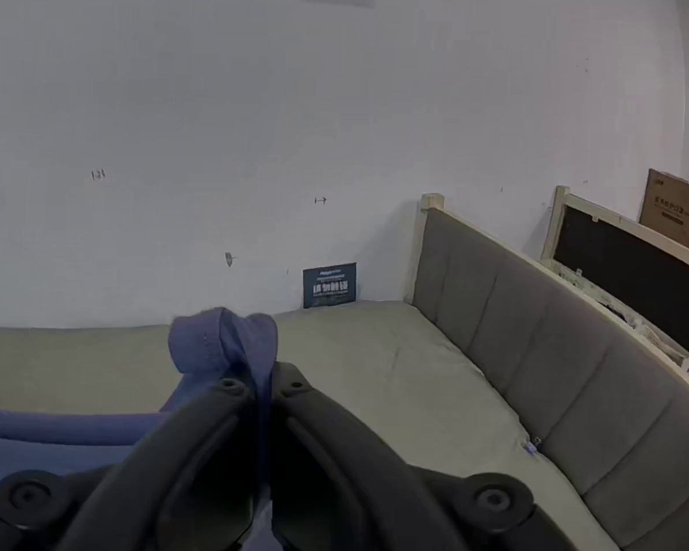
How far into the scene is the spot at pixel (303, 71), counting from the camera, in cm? about 72.9 cm
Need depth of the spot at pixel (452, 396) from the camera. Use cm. about 70.6 cm
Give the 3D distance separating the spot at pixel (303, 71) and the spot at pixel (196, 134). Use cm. about 32.7 cm
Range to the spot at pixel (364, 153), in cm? about 90.0 cm
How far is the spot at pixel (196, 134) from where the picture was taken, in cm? about 70.3 cm
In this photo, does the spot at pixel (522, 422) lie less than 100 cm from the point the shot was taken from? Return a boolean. true
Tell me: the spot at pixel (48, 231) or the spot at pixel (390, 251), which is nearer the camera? the spot at pixel (48, 231)
